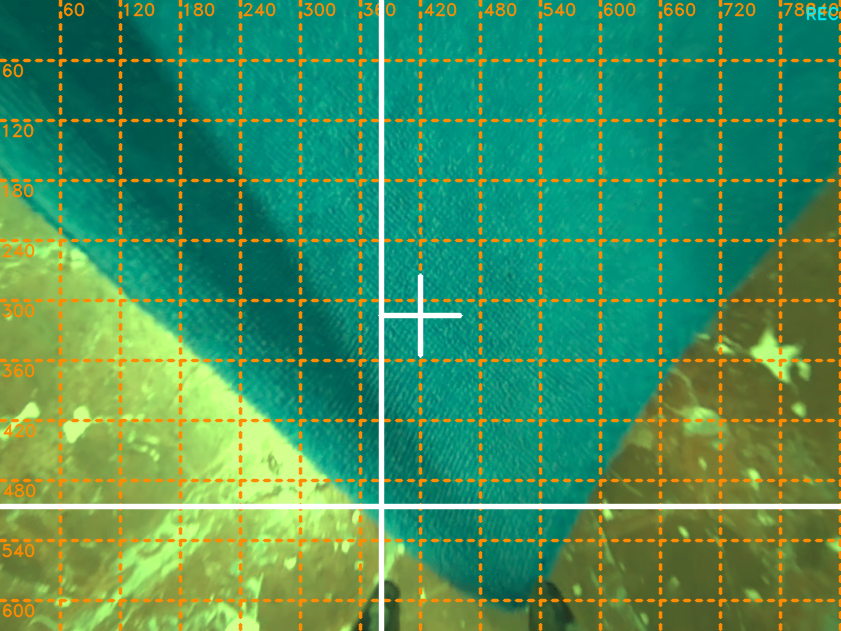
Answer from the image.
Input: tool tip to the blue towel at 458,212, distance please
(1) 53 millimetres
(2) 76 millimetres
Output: 2
